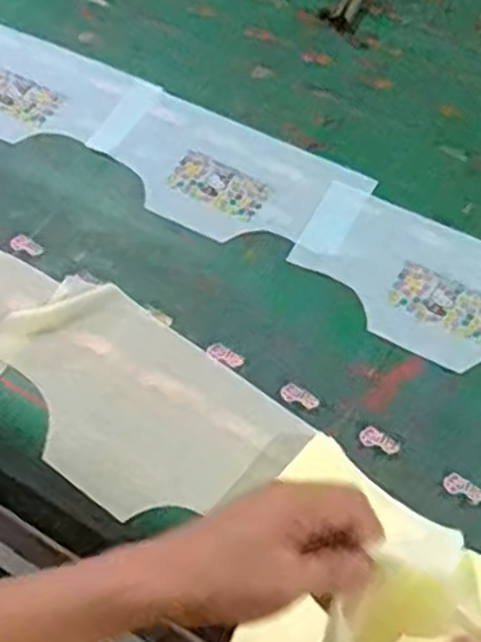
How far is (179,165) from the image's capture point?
0.793 m

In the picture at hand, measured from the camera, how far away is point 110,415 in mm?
686

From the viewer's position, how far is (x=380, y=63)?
0.841m

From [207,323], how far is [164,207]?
133 millimetres

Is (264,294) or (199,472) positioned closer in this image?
(199,472)

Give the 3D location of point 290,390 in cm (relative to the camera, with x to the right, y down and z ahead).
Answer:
(4.4, 6.0, 67.8)

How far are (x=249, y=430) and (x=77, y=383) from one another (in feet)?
0.517

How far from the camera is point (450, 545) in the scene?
46.2 cm

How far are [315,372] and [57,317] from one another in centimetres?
23.7

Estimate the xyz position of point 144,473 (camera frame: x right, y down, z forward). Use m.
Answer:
(-0.080, 0.128, 0.665)

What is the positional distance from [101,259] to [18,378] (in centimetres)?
13.9

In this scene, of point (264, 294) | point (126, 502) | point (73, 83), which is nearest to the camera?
point (126, 502)

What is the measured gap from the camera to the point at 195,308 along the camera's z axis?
72.9 centimetres

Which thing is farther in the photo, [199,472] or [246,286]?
[246,286]

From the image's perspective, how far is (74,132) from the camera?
816 mm

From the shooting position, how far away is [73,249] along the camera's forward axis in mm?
758

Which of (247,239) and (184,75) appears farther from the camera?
(184,75)

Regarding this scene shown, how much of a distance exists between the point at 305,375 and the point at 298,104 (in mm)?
316

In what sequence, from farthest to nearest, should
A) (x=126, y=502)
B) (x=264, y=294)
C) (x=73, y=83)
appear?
(x=73, y=83), (x=264, y=294), (x=126, y=502)

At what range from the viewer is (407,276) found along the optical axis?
71.5cm

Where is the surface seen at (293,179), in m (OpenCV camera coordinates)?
(0.054, -0.143, 0.782)

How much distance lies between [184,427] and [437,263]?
0.907ft

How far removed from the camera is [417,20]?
86.2cm
